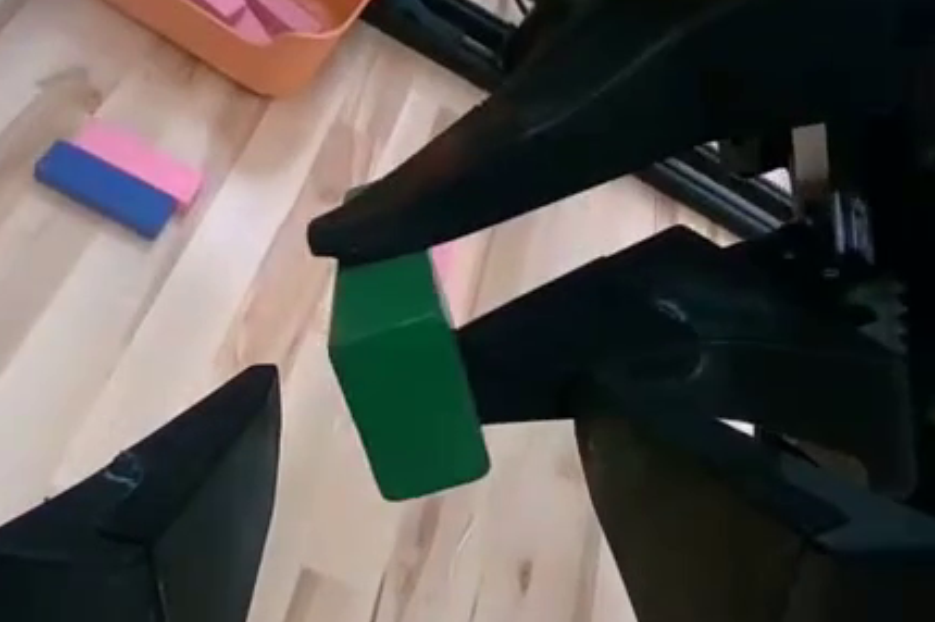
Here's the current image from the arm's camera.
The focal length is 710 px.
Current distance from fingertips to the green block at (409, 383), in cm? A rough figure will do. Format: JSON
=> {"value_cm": 3}
